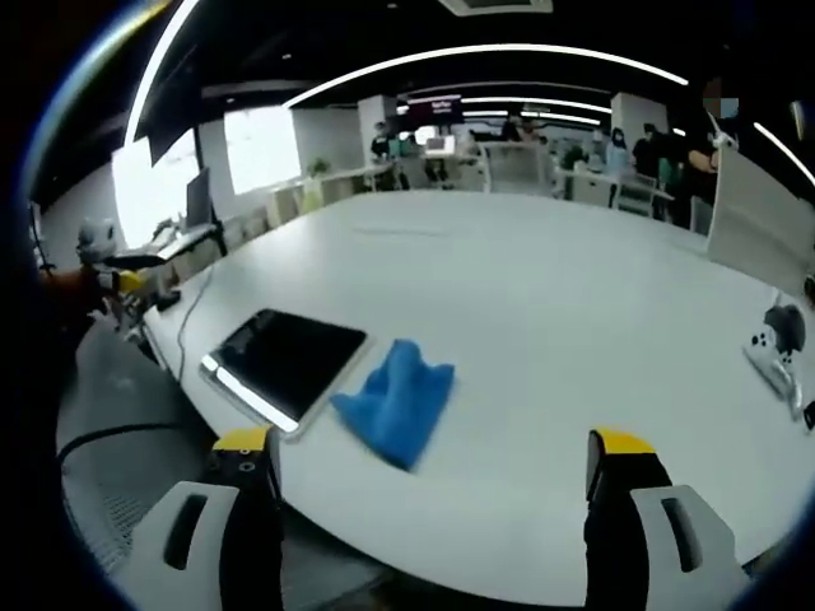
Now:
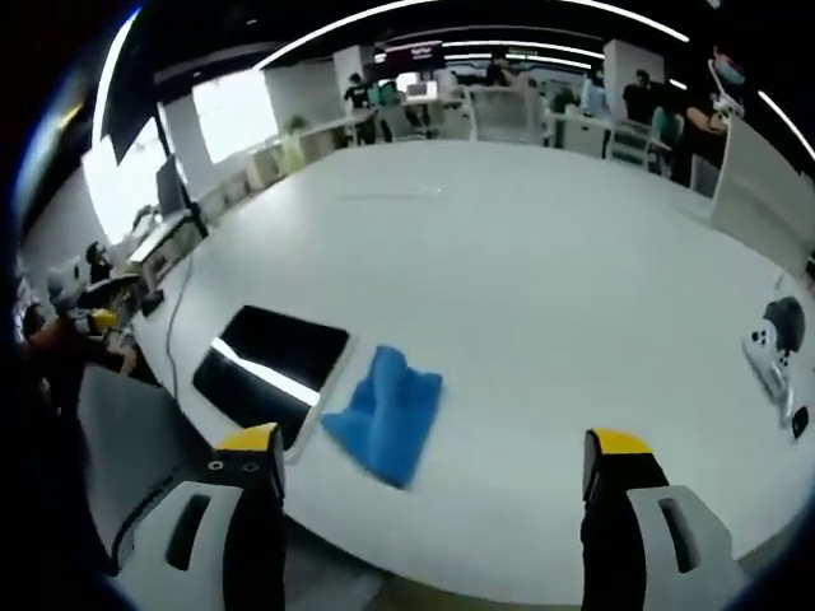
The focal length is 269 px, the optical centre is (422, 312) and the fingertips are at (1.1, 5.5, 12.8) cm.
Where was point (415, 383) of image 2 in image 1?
[428, 373]
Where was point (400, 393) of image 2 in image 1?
[414, 378]
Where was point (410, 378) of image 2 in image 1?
[423, 369]
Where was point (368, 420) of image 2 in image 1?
[380, 400]
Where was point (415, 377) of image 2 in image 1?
[428, 369]
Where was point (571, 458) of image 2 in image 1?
[575, 455]
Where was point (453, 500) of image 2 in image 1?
[461, 485]
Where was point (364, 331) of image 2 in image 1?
[381, 333]
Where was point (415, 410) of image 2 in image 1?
[428, 394]
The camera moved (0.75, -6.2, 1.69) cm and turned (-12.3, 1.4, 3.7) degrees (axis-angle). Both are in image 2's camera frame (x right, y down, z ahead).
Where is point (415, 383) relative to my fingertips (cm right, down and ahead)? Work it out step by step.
Match in image 1: (428, 373)
Lens distortion: small
With the camera's turn undone = (428, 373) rotated by (12.3, -1.4, -3.7) degrees = (423, 314)
Disparity in y = 314 − 383 = -69 px
Pixels from centre = 314 − 312 = 2 px
Depth = (focal length × move down − pixels from centre × move ahead) / disparity = (269 × (-6.2) − 2 × 1.69) / (-69) = (-1667.8 − 3.38) / (-69) = -1671.18 / (-69) = 24.2 cm
Right of the camera ≈ -0.6 cm
Down from the camera ≈ 6.6 cm
Offset = (right, down, depth) − fingertips = (-0.6, 6.6, 24.2) − (1.1, 5.5, 12.8) = (-1.7, 1.1, 11.4) cm
Would closing now pinch that exact spot? no
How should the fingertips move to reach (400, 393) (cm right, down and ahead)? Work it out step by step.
Match in image 1: (414, 378)
Lens distortion: small
With the camera's turn undone = (414, 378) rotated by (12.3, -1.4, -3.7) degrees = (410, 320)
Disparity in y = 320 − 393 = -73 px
Pixels from centre = 320 − 312 = 8 px
Depth = (focal length × move down − pixels from centre × move ahead) / disparity = (269 × (-6.2) − 8 × 1.69) / (-73) = (-1667.8 − 13.52) / (-73) = -1681.32 / (-73) = 23.0 cm
Right of the camera ≈ -1.9 cm
Down from the camera ≈ 7.2 cm
Offset = (right, down, depth) − fingertips = (-1.9, 7.2, 23.0) − (1.1, 5.5, 12.8) = (-3.0, 1.7, 10.2) cm
Would closing now pinch that exact spot? no
